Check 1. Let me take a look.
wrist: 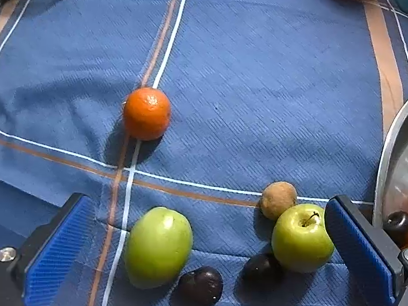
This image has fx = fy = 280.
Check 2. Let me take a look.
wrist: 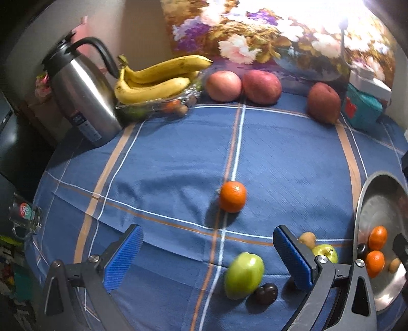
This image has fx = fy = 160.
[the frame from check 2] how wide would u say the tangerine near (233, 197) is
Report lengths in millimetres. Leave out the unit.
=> 30
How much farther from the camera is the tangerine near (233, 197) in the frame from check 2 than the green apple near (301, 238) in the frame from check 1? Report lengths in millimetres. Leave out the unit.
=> 33
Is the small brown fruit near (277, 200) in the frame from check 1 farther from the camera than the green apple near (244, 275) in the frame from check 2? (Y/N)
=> Y
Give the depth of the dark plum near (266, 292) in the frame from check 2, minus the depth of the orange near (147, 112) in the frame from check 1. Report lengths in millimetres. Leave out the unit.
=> -56
